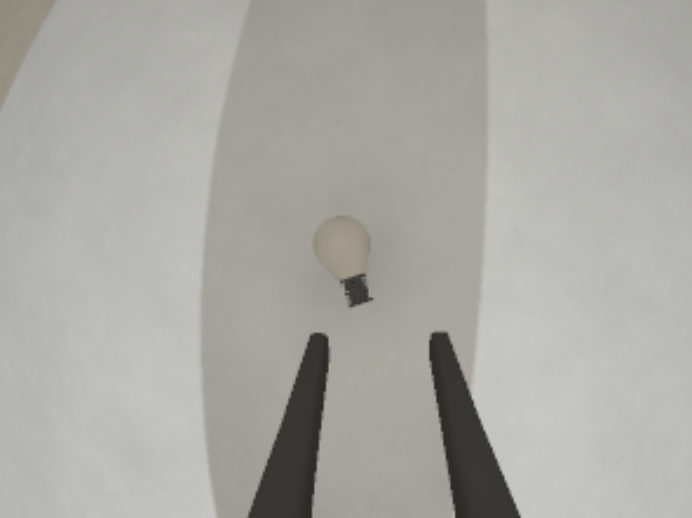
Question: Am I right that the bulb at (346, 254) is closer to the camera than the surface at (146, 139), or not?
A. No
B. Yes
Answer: B.

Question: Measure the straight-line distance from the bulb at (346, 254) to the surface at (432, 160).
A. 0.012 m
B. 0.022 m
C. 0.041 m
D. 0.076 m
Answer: D.

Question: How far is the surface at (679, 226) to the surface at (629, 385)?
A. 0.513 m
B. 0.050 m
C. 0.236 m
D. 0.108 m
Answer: D.

